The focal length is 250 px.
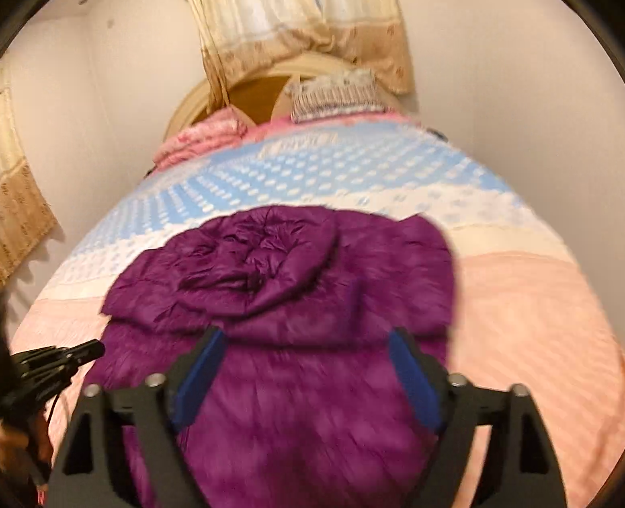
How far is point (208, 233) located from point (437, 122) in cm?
172.8

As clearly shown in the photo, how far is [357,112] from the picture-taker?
3.852 ft

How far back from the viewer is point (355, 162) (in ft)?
1.97

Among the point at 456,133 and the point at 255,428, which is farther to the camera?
the point at 456,133

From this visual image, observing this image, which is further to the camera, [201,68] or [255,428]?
[201,68]

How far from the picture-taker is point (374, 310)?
227 mm

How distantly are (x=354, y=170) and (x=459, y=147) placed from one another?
1.50m

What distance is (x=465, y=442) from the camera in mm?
40

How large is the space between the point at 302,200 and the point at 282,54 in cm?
135.6

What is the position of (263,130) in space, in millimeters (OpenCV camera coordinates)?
(-276, -710, 1270)

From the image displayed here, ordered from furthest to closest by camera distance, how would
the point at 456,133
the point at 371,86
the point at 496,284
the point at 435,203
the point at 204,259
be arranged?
the point at 456,133
the point at 371,86
the point at 435,203
the point at 204,259
the point at 496,284

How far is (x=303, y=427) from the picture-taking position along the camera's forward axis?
0.524ft

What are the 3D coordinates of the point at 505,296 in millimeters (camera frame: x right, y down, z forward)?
(226, 46, 218)

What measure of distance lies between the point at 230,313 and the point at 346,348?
119mm

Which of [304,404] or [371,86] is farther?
[371,86]

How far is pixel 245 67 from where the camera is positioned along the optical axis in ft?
3.97

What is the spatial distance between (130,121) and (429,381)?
237.5 centimetres

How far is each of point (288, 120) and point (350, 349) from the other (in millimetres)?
1429

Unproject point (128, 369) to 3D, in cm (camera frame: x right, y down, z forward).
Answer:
(-22.1, 13.6, 20.9)

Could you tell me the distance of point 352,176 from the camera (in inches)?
20.90

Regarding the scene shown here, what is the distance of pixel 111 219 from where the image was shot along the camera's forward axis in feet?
2.57

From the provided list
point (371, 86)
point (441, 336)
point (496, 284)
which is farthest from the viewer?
point (371, 86)

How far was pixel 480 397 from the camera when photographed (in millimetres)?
55
